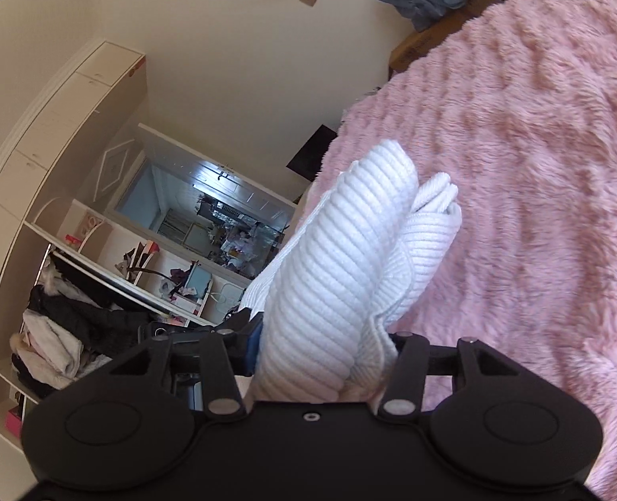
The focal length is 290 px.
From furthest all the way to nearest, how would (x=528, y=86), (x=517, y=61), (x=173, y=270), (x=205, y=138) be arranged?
(x=205, y=138) → (x=173, y=270) → (x=517, y=61) → (x=528, y=86)

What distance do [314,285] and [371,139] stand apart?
592 mm

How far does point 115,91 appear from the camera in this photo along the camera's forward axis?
174.1cm

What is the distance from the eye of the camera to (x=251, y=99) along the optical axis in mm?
1972

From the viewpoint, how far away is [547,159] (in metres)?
0.197

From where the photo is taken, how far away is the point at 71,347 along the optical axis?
1317 millimetres

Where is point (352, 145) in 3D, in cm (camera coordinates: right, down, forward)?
(10.5, -25.2, 67.7)

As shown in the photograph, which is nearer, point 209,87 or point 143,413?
point 143,413

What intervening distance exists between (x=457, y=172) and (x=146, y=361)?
14.09 inches

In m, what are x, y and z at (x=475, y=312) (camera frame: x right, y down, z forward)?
(0.143, 0.053, 0.222)

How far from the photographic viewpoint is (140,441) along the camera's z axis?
0.041 meters

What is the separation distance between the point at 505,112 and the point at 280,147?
89.18 inches

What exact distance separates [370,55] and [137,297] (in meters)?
1.988

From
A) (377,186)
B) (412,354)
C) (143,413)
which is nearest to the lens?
(143,413)

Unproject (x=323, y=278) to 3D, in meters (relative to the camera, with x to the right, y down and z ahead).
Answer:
(0.005, 0.009, 0.094)

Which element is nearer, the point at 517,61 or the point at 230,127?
the point at 517,61

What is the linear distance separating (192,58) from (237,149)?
0.993 metres

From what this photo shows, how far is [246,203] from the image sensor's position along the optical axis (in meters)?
3.278

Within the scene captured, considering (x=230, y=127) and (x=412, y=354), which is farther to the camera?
(x=230, y=127)

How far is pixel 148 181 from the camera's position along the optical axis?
3521mm

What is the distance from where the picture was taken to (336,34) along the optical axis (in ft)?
4.269

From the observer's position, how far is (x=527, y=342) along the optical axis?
0.164 metres

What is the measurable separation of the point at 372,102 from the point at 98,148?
2.428 m
